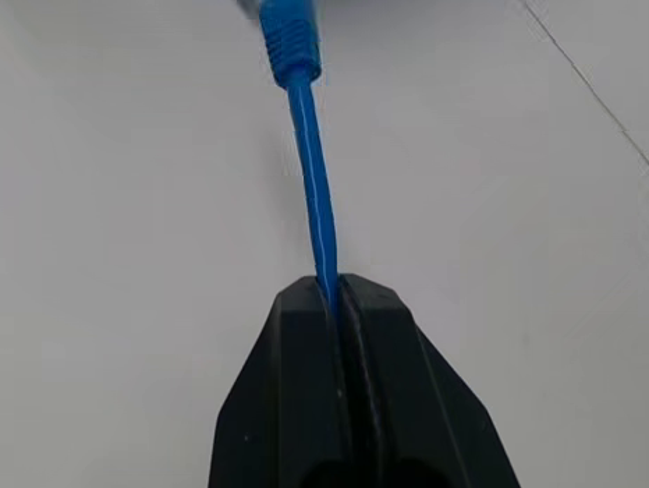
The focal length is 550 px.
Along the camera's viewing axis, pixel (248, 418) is 0.065 m out.
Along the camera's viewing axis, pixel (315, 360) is 0.069 m out.
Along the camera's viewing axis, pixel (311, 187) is 0.104 m out.
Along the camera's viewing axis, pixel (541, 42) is 0.277 m out.
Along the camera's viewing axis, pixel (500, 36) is 0.273 m out.
